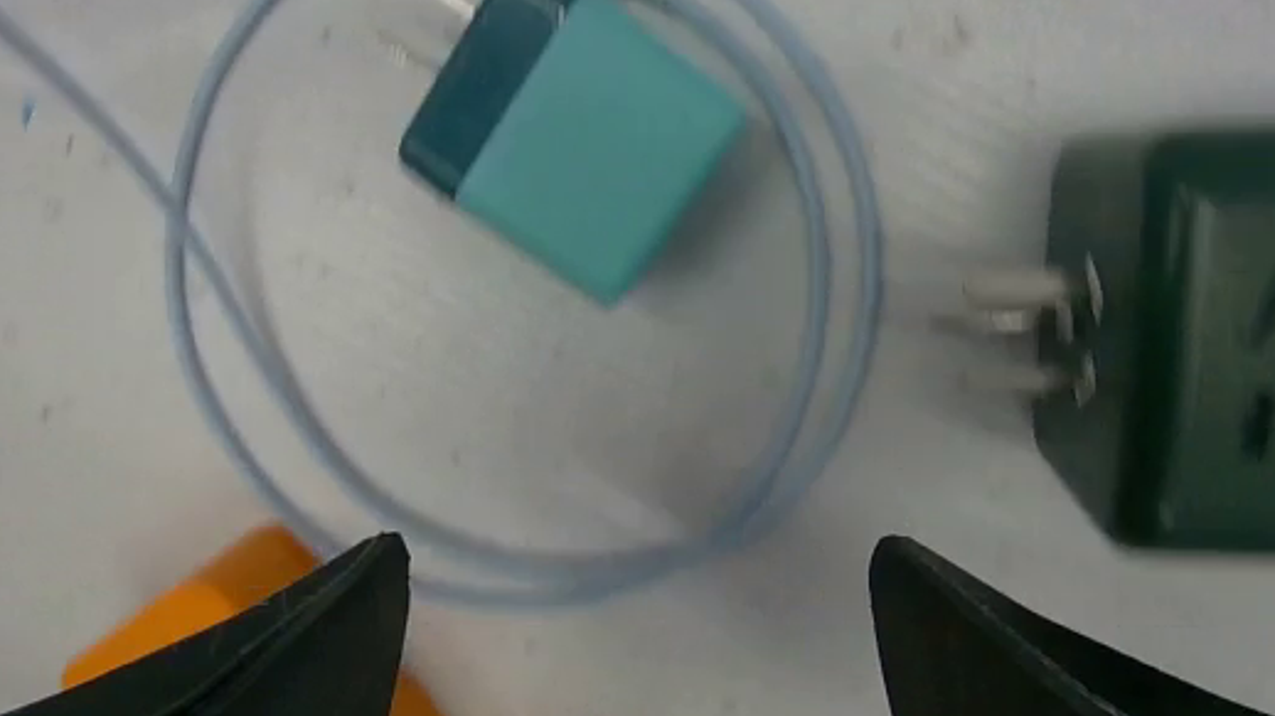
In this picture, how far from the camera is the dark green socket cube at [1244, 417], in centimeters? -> The camera is 12.0 cm from the dark green socket cube at [1244, 417].
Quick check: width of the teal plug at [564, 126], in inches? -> I'd estimate 1.7 in.
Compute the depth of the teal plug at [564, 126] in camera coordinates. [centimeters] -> Looks like 15.3 cm.
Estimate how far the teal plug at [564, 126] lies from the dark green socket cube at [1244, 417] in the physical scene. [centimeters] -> Around 10.5 cm, point to point.
